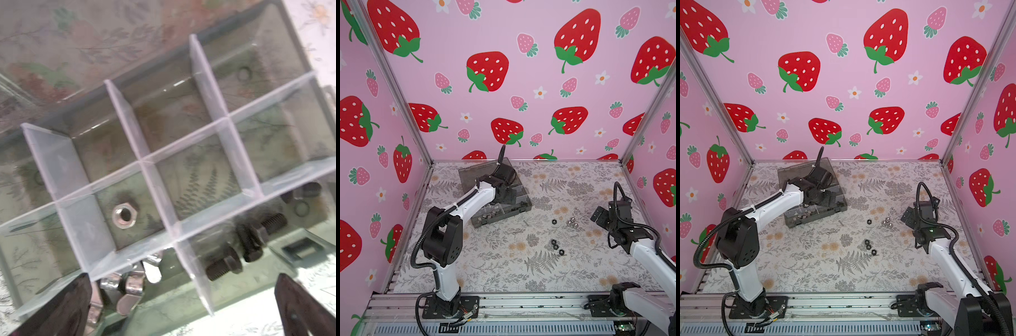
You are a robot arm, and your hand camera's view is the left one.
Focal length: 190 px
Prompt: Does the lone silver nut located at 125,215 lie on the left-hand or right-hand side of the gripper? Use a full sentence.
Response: Relative to the gripper, the lone silver nut located at 125,215 is on the left.

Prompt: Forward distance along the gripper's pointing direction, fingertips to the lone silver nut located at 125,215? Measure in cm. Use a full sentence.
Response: Counting only the direction the gripper points, the lone silver nut located at 125,215 is ahead of the jaw tips by 9.5 cm.

